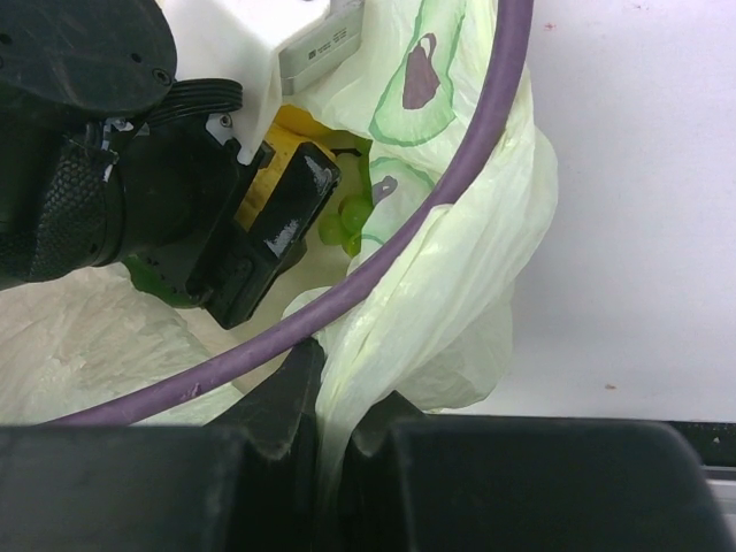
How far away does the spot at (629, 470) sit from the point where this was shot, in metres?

about 0.032 m

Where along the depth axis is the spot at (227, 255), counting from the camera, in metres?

about 0.214 m

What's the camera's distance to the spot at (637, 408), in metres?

about 0.293 m

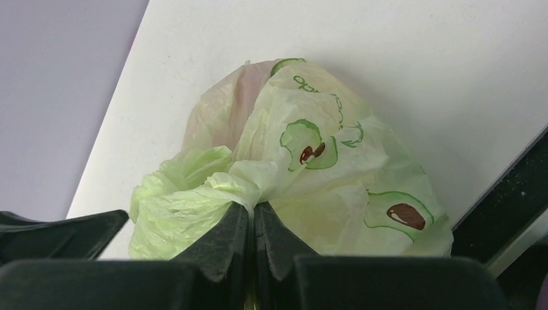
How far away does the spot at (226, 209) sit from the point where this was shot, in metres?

about 0.137 m

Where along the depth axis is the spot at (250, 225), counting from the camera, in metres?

about 0.113 m

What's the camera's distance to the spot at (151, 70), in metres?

about 0.634 m

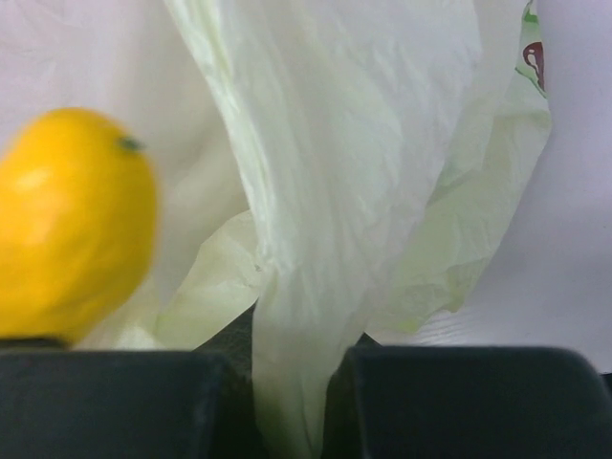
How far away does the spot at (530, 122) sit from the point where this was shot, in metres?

about 0.190 m

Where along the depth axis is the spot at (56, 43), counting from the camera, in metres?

about 0.306 m

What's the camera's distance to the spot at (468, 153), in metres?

about 0.181 m

